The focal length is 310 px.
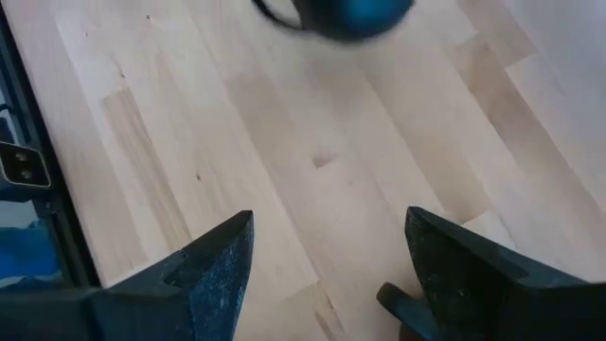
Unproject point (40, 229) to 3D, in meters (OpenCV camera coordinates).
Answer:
(-0.257, 0.058, 0.298)

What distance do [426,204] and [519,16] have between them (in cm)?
24.7

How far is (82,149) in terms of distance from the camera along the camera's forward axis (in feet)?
1.048

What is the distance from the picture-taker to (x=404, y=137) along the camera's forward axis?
12.62 inches

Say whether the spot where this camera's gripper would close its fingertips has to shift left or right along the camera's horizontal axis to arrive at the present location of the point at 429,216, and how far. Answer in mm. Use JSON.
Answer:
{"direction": "right", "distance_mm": 30}

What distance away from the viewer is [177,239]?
0.988 feet

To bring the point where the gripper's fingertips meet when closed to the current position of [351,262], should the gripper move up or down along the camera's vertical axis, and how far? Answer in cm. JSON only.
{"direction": "down", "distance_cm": 7.0}

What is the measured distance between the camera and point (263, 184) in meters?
0.311

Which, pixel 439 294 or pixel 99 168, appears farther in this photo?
pixel 99 168

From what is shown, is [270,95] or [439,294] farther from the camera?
[270,95]

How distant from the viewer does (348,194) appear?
0.309 meters

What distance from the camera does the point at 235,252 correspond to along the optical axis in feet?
0.271

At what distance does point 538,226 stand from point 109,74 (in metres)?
0.475

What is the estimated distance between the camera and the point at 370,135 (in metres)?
0.321

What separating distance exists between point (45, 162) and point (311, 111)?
27.2 cm

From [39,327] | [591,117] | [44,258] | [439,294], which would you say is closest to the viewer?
[39,327]

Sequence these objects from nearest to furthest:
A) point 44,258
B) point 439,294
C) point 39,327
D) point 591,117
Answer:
point 39,327 < point 439,294 < point 44,258 < point 591,117

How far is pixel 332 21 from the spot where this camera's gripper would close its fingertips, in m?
0.169

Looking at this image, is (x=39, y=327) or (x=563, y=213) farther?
(x=563, y=213)

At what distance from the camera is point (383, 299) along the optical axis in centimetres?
22.4

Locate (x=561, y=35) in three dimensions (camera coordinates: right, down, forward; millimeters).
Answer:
(292, -152, 344)

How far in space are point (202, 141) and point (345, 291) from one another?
206 millimetres

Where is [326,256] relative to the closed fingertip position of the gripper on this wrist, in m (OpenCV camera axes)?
(0.012, 0.064, 0.188)

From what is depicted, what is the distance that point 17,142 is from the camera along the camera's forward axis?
1.030 feet

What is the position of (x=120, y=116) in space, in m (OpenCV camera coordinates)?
(-0.194, -0.058, 0.326)

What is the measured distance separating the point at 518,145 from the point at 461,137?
6.0 cm

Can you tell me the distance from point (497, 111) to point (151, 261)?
1.268ft
